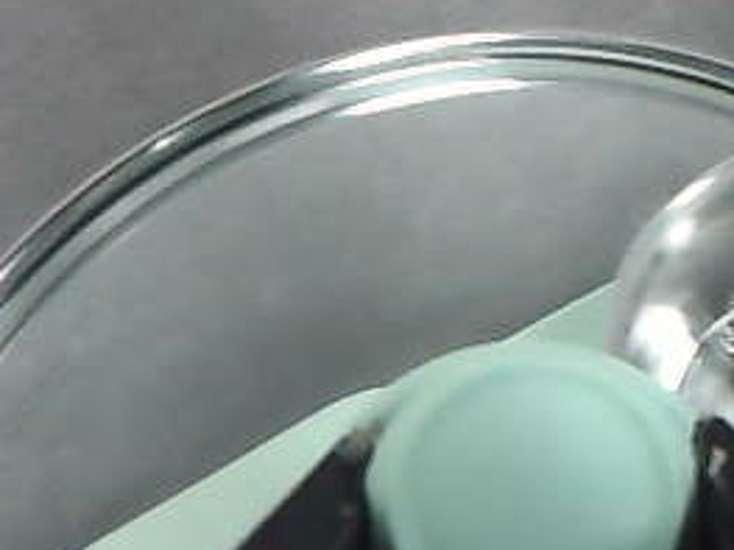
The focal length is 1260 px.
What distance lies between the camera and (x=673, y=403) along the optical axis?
0.111 m

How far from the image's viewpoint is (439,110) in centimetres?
17.8

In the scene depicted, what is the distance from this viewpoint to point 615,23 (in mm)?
529

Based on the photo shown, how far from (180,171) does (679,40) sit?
1.293 feet

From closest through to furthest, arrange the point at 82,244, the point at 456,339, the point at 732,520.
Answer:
the point at 732,520
the point at 82,244
the point at 456,339

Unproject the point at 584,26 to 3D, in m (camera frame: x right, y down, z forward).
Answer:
(0.093, -0.106, 0.531)

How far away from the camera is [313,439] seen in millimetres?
404

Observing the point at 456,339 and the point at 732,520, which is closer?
the point at 732,520

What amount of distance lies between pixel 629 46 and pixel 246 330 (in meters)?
0.265

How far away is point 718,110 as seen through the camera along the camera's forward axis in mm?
170

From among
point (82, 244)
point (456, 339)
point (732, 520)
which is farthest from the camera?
point (456, 339)

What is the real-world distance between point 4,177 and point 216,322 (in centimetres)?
15.3

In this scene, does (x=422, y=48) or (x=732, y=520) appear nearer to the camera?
(x=732, y=520)

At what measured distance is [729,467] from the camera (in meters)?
0.108

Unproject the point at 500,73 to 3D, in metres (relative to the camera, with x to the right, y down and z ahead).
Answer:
(0.019, -0.028, 0.175)

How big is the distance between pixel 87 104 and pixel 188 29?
0.172 ft

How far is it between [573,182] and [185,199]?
0.296 metres

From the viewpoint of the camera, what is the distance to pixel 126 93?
20.99 inches

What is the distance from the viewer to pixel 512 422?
0.110m

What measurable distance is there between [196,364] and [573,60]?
27.3 cm

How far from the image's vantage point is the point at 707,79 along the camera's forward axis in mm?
171

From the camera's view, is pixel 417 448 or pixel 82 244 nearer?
pixel 417 448

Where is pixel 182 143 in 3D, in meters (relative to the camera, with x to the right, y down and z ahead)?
(-0.024, -0.018, 0.173)
